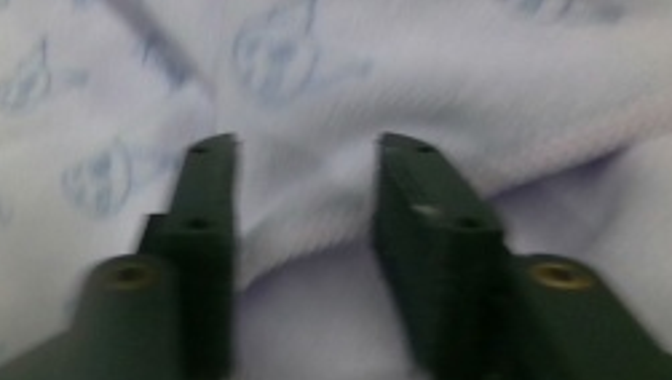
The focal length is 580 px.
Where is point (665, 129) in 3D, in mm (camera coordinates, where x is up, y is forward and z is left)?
(12, 117, -61)

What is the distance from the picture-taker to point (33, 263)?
0.399ft

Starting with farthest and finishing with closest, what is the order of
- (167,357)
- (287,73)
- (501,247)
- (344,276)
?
(287,73) → (344,276) → (501,247) → (167,357)

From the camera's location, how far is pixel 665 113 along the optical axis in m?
0.116

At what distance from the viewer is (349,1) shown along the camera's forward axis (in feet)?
0.480

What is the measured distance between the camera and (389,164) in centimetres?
9.3

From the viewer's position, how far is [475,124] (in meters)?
0.124

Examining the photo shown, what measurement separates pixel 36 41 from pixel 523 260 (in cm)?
15.4

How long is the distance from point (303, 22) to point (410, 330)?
3.38 inches

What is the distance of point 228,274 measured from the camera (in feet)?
0.251

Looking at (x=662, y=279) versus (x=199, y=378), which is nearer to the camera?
(x=199, y=378)

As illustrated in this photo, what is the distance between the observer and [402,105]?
12.7cm

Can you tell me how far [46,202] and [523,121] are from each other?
0.109 meters

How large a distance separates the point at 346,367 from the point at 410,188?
0.031 m

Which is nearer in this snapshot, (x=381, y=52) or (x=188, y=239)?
(x=188, y=239)

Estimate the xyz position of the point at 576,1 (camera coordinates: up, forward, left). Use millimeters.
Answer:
(45, 144, -57)

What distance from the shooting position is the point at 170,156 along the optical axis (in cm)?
13.6

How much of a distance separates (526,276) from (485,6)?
9.1 cm

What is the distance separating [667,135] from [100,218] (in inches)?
4.62

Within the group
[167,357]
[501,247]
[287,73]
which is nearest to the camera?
[167,357]

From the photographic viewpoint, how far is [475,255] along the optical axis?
0.077 meters

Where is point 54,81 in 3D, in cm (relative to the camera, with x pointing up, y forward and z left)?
(3.1, 15.7, 8.1)

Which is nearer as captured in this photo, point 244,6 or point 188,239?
point 188,239
